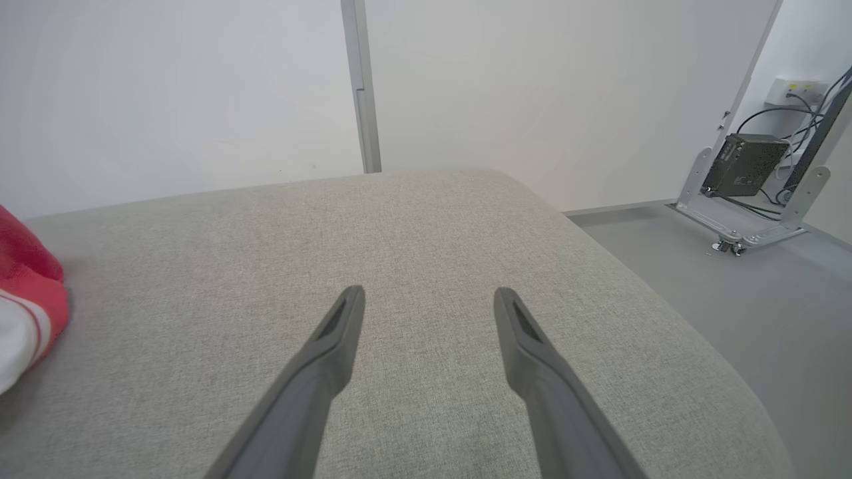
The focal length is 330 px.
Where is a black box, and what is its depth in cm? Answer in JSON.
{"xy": [749, 155], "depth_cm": 105.7}
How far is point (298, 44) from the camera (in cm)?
55.4
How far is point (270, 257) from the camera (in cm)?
29.8
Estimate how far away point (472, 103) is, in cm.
70.3
